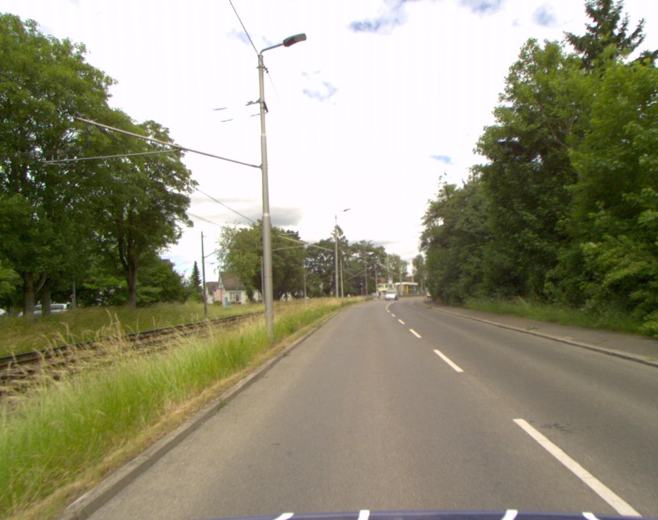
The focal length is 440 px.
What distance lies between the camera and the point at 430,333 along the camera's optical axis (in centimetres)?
1565

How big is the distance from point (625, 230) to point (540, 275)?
283 inches

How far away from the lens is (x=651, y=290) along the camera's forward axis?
433 inches

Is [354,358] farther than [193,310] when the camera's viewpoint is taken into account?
No

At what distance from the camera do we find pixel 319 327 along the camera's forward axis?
59.9ft

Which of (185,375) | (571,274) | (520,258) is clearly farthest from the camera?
(520,258)

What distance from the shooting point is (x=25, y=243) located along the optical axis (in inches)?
907

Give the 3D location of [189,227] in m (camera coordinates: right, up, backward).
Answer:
(-11.73, 2.64, -38.89)

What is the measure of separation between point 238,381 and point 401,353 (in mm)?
4792

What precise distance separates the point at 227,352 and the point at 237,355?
3.78 ft

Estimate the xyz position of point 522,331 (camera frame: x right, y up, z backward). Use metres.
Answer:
(7.00, -2.56, -14.95)

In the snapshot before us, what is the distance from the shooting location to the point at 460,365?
29.3 feet

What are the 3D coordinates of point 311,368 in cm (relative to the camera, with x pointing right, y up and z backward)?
(-34, -237, -937)

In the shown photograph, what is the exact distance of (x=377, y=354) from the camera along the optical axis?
11.1 meters

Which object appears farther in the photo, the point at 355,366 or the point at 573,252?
the point at 573,252

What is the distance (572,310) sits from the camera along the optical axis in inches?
568

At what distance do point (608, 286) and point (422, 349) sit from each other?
5.37m

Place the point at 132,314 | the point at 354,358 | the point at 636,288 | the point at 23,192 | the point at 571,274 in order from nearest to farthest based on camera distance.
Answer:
the point at 354,358
the point at 636,288
the point at 571,274
the point at 23,192
the point at 132,314

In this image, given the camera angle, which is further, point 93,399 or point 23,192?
point 23,192

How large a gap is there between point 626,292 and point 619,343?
6.09 ft

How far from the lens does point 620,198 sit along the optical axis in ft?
45.5

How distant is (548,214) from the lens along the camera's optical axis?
1840 centimetres

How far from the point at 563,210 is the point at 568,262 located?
2835 millimetres
